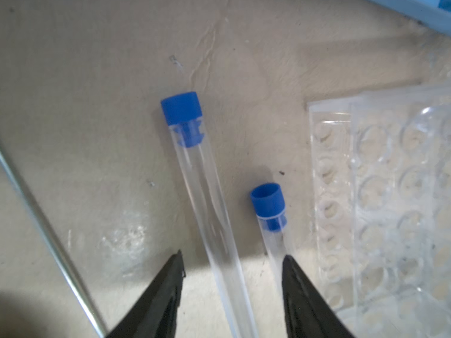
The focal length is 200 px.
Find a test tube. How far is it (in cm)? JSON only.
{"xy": [181, 107], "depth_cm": 8.2}
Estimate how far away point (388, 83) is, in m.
0.107
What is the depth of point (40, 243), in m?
0.092
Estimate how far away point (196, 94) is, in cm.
9.2
